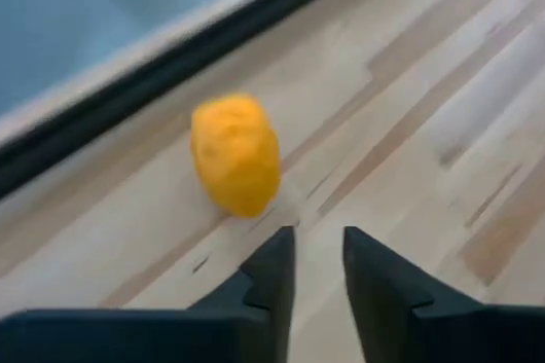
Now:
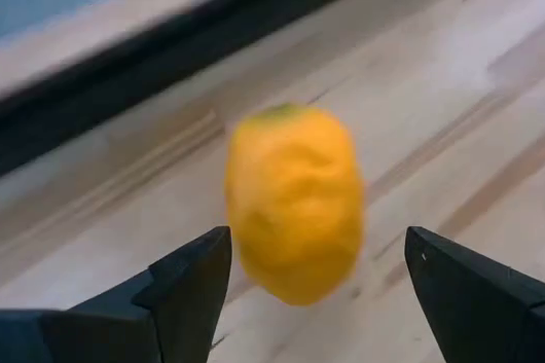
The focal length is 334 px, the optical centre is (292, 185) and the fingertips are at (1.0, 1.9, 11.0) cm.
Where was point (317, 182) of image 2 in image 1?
[240, 127]
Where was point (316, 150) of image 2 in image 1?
[238, 111]
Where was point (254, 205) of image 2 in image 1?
[206, 144]
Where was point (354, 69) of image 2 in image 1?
[273, 77]
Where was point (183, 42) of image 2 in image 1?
[158, 73]
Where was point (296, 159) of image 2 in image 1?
[227, 117]
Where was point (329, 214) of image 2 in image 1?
[251, 142]
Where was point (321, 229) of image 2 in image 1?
[247, 152]
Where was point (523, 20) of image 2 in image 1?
[386, 34]
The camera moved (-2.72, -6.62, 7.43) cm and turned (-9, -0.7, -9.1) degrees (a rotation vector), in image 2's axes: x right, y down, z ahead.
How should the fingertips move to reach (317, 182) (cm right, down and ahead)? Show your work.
Match in image 1: (240, 127)
Lens distortion: small
Corrected for the turn = (240, 127) rotated by (9, 0.7, 9.1) degrees = (257, 64)
Parallax in y = 64 - 182 = -118 px
Pixels from centre = 64 - 185 = -121 px
Depth = (focal length * move down - pixels from centre * move ahead) / parallax = (334 * (-6.62) - (-121) * 7.43) / (-118) = (-2211.08 - (-899.03)) / (-118) = -1312.05 / (-118) = 11.1 cm
Right of the camera = (x - centre x) * depth / focal length = (317 - 292) * 11.1 / 334 = 0.8 cm
Down from the camera = (y - centre y) * depth / focal length = (182 - 185) * 11.1 / 334 = -0.1 cm
From the fingertips = (right, down, depth) - fingertips = (0.8, -0.1, 11.1) - (1.0, 1.9, 11.0) = (-0.2, -2.0, 0.1) cm
Would the fingertips close on that exact spot? no
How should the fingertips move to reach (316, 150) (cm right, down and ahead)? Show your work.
Match in image 1: (238, 111)
Lens distortion: small
Corrected for the turn = (238, 111) rotated by (9, 0.7, 9.1) degrees = (257, 46)
Parallax in y = 46 - 150 = -104 px
Pixels from centre = 46 - 185 = -139 px
Depth = (focal length * move down - pixels from centre * move ahead) / parallax = (334 * (-6.62) - (-139) * 7.43) / (-104) = (-2211.08 - (-1032.77)) / (-104) = -1178.31 / (-104) = 11.3 cm
Right of the camera = (x - centre x) * depth / focal length = (316 - 292) * 11.3 / 334 = 0.8 cm
Down from the camera = (y - centre y) * depth / focal length = (150 - 185) * 11.3 / 334 = -1.2 cm
From the fingertips = (right, down, depth) - fingertips = (0.8, -1.2, 11.3) - (1.0, 1.9, 11.0) = (-0.2, -3.1, 0.3) cm
Would the fingertips close on that exact spot? no
